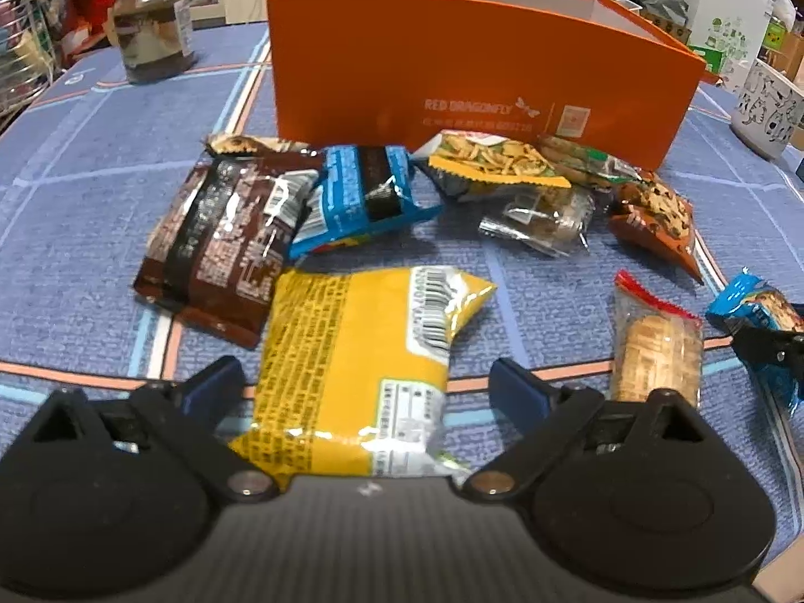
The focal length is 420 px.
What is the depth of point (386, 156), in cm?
20.3
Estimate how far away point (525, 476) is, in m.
0.060
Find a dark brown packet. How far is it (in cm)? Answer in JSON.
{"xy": [216, 254], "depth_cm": 16.9}
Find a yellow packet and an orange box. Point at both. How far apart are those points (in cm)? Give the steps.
Yellow packet: at (355, 364), depth ≈ 12.3 cm
Orange box: at (386, 51), depth ≈ 19.9 cm
Gap in the image plane ≈ 14.3 cm
Depth gap = 19.9 - 12.3 = 7.6 cm
Distance = √(gap in the image plane² + depth gap²) = √(14.3² + 7.6²) = 16.2 cm
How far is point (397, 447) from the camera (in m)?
0.103
